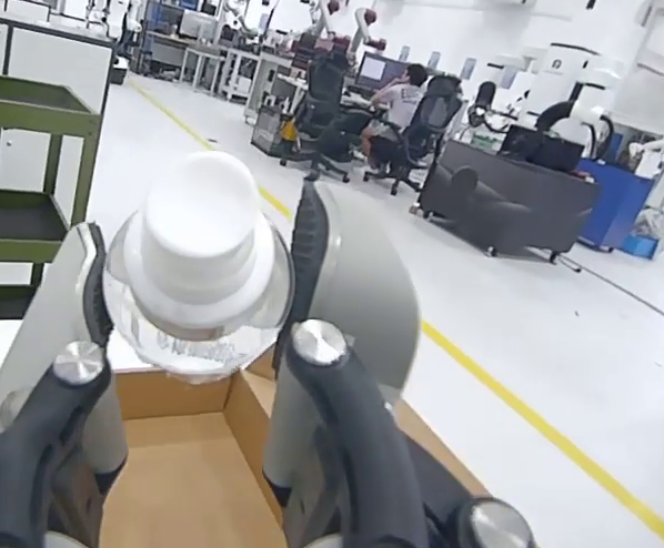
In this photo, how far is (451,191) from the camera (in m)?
3.614

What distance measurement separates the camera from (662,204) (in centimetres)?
479.6

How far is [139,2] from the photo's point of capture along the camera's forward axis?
5.174m

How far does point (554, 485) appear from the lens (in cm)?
170.7

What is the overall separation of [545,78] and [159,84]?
384.6 centimetres

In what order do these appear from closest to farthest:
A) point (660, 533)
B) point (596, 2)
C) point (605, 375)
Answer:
point (660, 533) < point (605, 375) < point (596, 2)

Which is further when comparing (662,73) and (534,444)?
(662,73)

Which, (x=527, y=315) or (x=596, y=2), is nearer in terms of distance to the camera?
(x=527, y=315)

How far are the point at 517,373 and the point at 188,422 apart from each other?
6.149 ft

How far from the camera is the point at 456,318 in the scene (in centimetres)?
250.2

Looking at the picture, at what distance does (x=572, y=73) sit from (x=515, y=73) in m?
0.476

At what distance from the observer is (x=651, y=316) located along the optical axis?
335.4 centimetres

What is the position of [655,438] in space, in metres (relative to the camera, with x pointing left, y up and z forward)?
(-1.135, -0.581, 2.135)

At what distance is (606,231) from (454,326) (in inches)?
91.16

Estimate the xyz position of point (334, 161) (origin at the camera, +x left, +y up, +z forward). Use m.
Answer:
(-0.007, 0.903, 4.276)

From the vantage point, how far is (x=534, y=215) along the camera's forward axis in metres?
3.445

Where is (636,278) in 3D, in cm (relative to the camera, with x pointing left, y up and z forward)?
(-200.7, -2.2, 394.1)

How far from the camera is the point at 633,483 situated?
185.5 centimetres

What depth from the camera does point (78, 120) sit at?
1001 mm

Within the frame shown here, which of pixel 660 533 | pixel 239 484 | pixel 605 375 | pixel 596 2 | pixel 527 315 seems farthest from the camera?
pixel 596 2

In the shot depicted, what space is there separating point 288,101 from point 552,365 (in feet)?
9.581

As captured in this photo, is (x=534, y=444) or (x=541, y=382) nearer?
(x=534, y=444)

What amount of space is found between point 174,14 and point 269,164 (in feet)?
8.903
